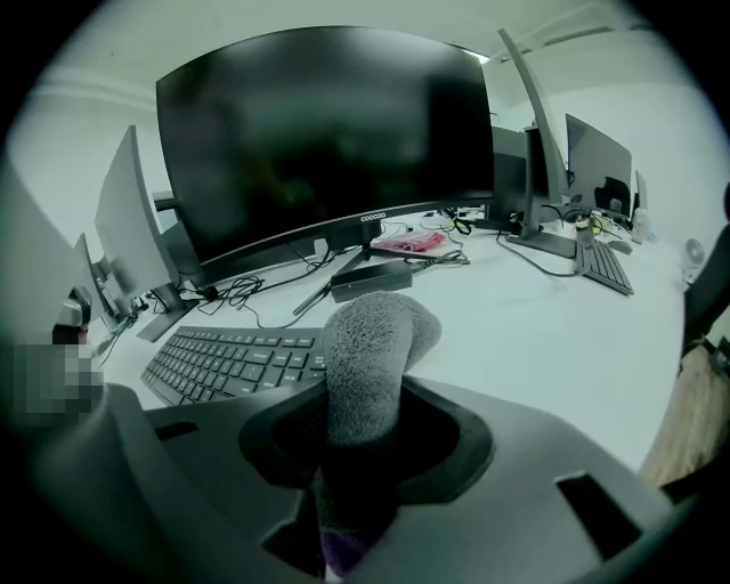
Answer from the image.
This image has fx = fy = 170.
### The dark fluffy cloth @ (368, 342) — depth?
~83 mm

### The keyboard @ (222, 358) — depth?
~161 mm

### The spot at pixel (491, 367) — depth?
~130 mm

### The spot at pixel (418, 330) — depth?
~99 mm

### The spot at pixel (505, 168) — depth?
~385 mm

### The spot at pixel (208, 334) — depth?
~200 mm

